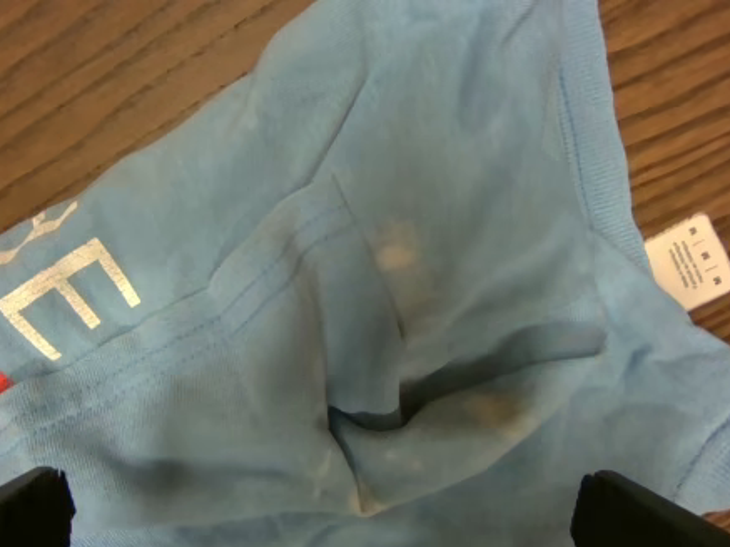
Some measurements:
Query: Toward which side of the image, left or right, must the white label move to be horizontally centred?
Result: left
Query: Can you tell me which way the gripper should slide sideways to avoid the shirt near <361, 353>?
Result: left
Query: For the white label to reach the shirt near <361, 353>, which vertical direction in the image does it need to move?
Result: down
